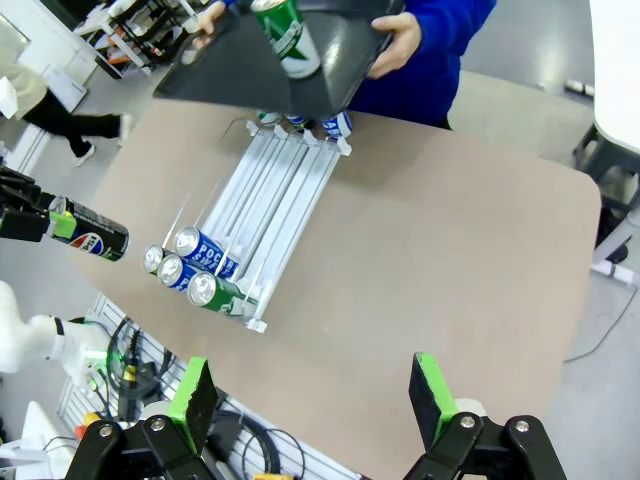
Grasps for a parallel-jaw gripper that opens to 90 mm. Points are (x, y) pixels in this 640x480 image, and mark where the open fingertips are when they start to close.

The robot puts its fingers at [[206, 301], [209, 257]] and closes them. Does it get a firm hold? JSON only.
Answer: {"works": false, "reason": "finger_hits_object"}

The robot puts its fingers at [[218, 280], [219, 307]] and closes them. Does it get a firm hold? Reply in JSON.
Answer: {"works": false, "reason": "too_narrow"}

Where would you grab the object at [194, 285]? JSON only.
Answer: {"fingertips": [[207, 313], [219, 273]]}

